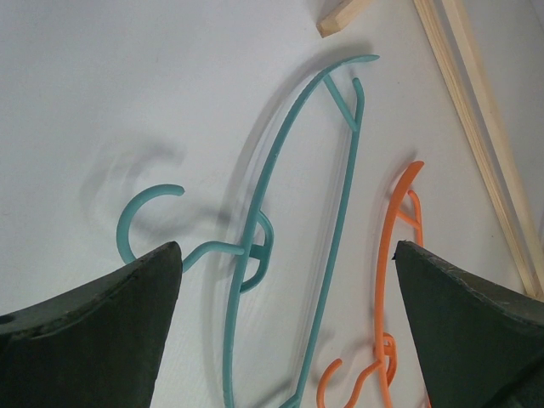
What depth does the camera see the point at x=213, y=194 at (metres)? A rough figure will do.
Roughly 0.26 metres.
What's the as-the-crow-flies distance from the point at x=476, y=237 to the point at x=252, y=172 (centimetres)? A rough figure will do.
About 38 centimetres.
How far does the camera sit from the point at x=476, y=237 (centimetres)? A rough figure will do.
About 49 centimetres.
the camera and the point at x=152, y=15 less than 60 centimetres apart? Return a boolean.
true
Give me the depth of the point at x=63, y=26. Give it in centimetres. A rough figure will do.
21 centimetres from the camera.
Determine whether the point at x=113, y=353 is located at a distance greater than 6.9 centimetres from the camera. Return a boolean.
true
